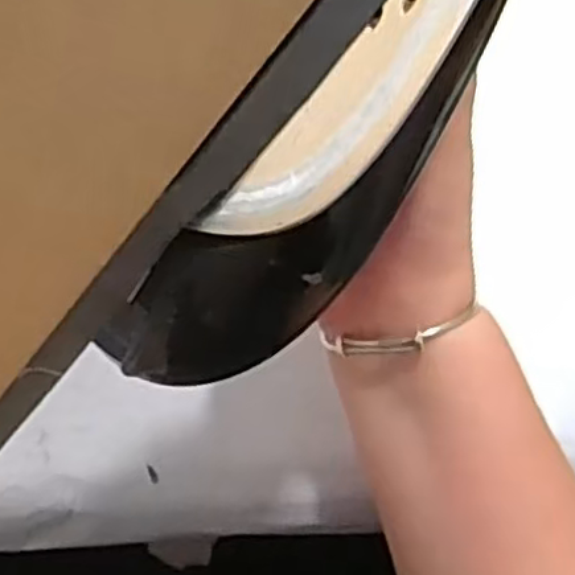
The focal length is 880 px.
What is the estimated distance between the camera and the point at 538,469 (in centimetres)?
36.1

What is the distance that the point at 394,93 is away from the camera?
0.717ft

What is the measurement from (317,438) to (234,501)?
0.167ft

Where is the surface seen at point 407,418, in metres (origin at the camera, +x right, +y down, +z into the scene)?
(0.049, 0.052, 0.359)

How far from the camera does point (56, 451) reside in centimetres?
42.4

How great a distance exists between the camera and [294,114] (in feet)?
0.736

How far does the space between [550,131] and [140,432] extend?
333 mm

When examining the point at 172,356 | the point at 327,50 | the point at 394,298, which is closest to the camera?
the point at 327,50

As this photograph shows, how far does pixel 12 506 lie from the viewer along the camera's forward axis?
1.386ft

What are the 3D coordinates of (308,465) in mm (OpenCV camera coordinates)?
(11, 86, 438)

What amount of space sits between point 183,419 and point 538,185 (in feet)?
0.914

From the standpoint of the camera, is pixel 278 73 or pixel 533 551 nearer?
pixel 278 73

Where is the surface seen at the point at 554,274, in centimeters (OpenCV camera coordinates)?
(16.2, -0.8, 53.2)

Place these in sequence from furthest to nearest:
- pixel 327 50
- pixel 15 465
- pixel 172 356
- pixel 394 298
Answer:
pixel 15 465 → pixel 394 298 → pixel 172 356 → pixel 327 50

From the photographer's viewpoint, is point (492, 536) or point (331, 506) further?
point (331, 506)

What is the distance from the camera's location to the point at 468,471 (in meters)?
0.353

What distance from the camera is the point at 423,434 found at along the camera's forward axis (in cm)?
35.8

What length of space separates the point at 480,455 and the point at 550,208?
0.816ft

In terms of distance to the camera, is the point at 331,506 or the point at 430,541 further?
the point at 331,506

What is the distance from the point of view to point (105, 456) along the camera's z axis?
43.1cm

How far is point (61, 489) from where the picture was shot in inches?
16.78

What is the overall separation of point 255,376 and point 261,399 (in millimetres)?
12

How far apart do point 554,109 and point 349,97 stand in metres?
0.403
